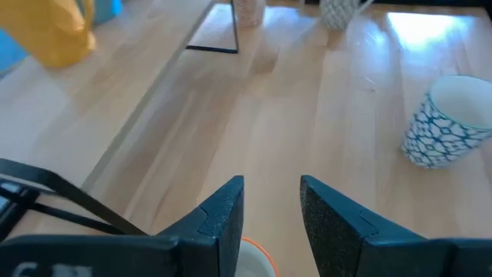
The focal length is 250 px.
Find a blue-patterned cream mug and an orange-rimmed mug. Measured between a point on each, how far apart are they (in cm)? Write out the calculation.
Blue-patterned cream mug: pixel (450, 129), depth ≈ 27.4 cm
Orange-rimmed mug: pixel (255, 261), depth ≈ 21.9 cm
Offset in the image plane ≈ 24.9 cm
Depth offset = 27.4 - 21.9 = 5.5 cm
Total distance = √(offset in the image plane² + depth offset²) = √(24.9² + 5.5²) = 25.5 cm
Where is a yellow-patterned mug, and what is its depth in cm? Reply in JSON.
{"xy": [44, 23], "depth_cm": 26.4}
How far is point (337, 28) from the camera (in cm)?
55.2
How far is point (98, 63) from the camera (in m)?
0.30
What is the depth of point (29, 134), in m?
0.24
